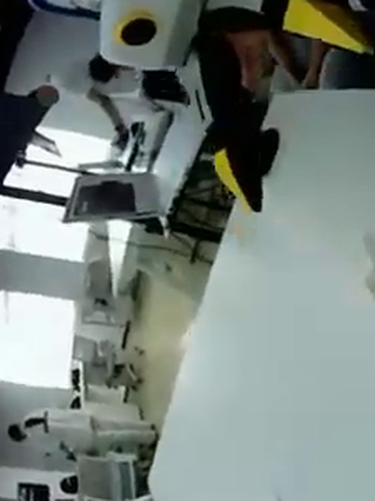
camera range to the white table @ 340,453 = 0.327 m
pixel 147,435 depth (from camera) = 3.345 m
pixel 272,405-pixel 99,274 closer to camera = pixel 272,405
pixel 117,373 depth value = 4.532 m
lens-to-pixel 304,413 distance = 0.408 m
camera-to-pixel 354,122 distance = 0.432 m
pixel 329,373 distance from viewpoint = 0.384 m
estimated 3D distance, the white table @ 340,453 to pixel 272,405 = 0.157 m
